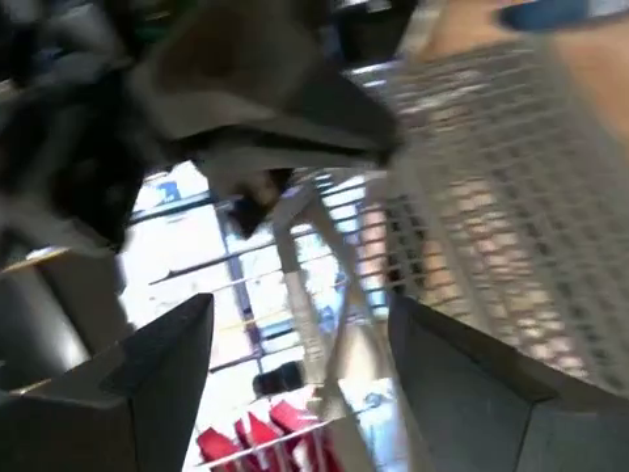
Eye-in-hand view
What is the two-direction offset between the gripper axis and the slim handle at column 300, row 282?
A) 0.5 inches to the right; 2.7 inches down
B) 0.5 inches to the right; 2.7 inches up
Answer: A
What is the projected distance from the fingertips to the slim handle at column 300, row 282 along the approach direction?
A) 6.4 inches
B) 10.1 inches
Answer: A
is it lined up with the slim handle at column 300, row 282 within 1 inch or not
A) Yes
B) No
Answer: B
